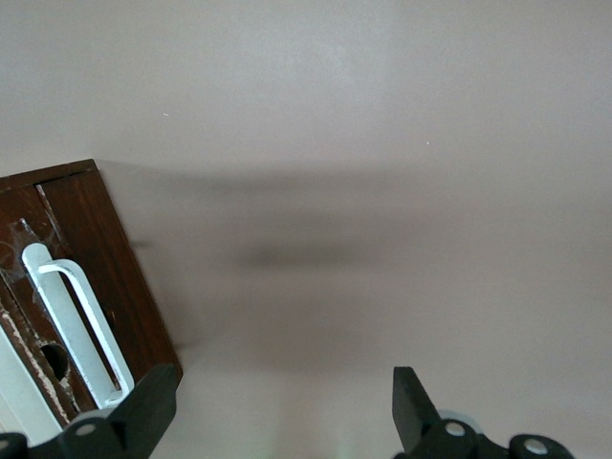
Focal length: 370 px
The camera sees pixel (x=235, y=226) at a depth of 50.8 centimeters.
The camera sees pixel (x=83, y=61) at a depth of 43.8 centimeters.
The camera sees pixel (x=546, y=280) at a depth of 53.2 centimeters.
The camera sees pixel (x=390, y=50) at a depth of 43.1 centimeters.
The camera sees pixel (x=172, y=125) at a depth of 46.2 centimeters.
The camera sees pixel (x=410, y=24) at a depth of 42.2 centimeters.
